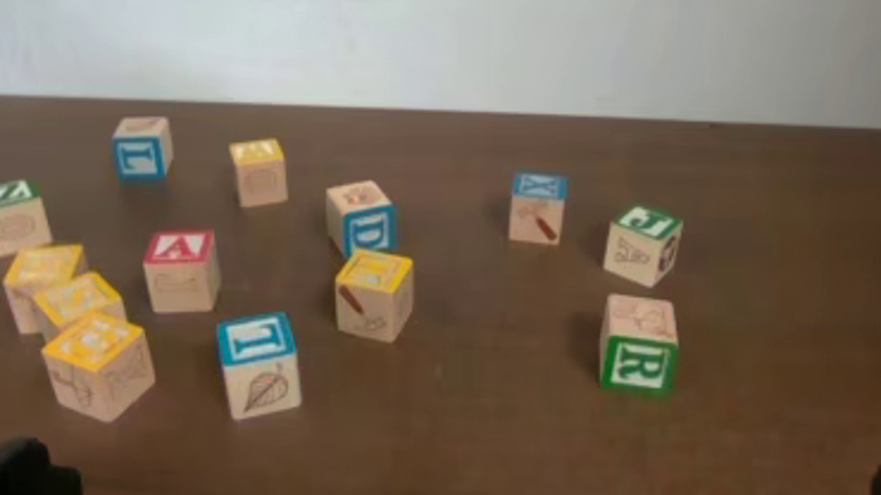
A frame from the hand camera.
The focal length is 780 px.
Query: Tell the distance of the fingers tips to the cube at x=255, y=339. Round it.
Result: Estimated at 0.25 metres.
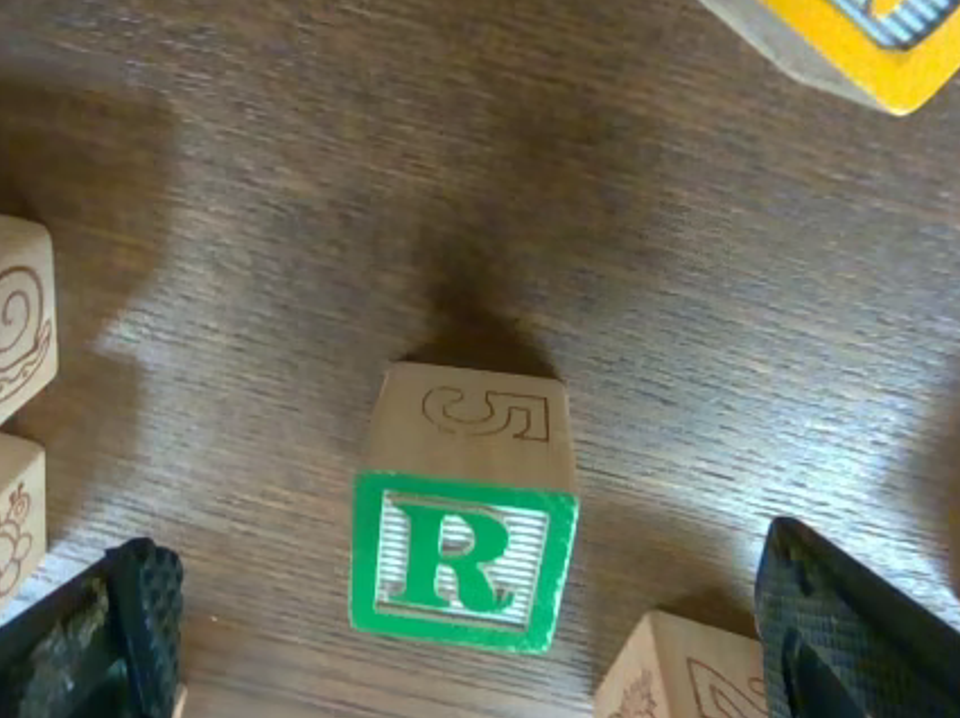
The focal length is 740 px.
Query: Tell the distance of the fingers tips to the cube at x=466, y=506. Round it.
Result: Estimated at 0.01 metres.
